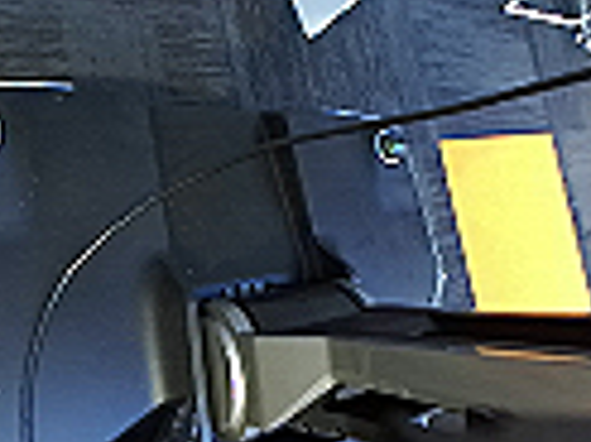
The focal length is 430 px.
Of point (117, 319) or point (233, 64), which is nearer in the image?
point (117, 319)

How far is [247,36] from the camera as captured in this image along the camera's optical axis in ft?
2.97

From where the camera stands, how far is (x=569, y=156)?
5.552 ft

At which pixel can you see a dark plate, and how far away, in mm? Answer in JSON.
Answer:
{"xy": [31, 271], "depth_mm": 359}

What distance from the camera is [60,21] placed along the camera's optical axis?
2.240 feet

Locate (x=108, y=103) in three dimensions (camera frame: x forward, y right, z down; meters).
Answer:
(0.446, -0.201, -0.126)

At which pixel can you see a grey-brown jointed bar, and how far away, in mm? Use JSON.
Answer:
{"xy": [430, 367], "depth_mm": 248}

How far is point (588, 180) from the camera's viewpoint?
5.754 ft

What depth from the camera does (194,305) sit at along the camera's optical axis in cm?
39.5

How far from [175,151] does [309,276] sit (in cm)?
23.0

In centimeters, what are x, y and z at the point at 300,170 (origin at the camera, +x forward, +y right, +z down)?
(57.6, 0.5, -6.6)

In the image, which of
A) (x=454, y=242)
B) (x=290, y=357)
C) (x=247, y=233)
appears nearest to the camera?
(x=290, y=357)

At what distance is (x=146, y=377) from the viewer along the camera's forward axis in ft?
1.27

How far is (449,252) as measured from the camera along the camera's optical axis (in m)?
1.20

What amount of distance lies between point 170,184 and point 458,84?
1.10 meters

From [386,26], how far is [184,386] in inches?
42.90

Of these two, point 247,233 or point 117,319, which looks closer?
point 117,319

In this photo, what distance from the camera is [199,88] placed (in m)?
0.82

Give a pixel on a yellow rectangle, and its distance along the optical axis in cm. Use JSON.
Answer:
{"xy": [516, 223], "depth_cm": 142.1}

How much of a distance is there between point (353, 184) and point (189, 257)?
0.26m

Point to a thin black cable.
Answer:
(559, 84)
